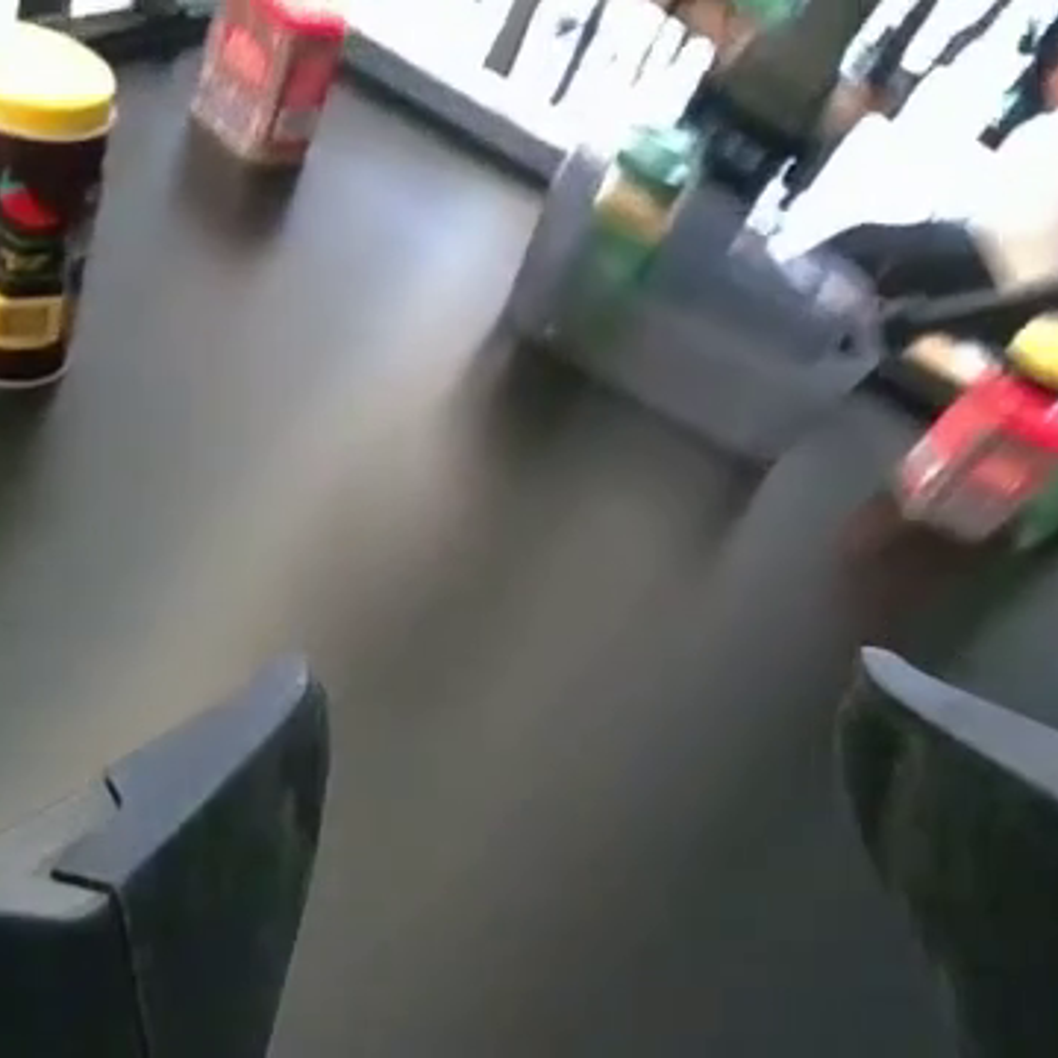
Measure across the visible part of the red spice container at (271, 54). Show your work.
Real size ≈ 8.1 cm
Edge pixels: (203, 60), (328, 92)
Apparent size = √((328 - 203)² + (92 - 60)²) = 129 px
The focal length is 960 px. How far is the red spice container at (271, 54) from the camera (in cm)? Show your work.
Distance = focal length · real size / apparent size = 960 · 8.1 / 129 = 60.3 cm
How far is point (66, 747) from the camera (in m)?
0.293
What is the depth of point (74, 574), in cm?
34.2
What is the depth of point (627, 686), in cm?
42.4
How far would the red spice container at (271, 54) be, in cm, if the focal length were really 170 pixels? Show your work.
Distance = focal length · real size / apparent size = 170 · 8.1 / 129 = 10.7 cm
